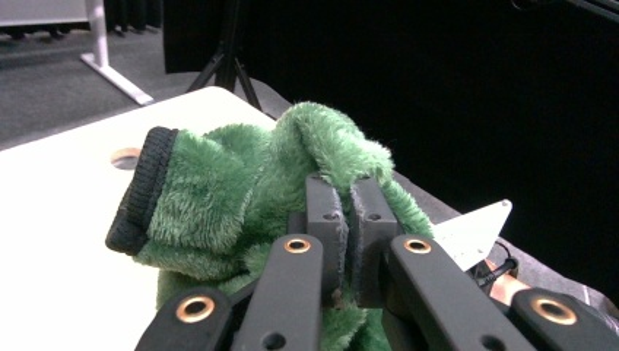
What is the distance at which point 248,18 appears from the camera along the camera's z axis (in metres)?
1.476

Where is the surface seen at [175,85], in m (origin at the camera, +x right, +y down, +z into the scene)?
(-0.732, -0.493, 1.728)

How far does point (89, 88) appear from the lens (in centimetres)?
150.3

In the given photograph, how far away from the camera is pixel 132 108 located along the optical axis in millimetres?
1482

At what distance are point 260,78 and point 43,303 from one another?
1.481m

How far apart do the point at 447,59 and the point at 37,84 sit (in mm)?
1727

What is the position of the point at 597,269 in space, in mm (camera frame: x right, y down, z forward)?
(928, 302, 1014)

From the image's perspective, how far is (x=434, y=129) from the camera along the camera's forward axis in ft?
3.835

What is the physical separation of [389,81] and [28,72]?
162.4 centimetres

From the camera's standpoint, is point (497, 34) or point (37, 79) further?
point (37, 79)

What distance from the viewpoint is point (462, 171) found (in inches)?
46.01

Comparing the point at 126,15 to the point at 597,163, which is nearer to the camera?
the point at 597,163

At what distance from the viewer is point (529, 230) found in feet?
3.606

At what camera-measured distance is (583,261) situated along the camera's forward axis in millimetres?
1030

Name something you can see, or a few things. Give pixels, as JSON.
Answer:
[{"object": "black cuff", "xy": [137, 192]}]

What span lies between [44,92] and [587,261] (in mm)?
2206

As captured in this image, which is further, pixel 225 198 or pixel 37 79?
pixel 37 79

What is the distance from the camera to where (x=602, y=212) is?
3.095ft
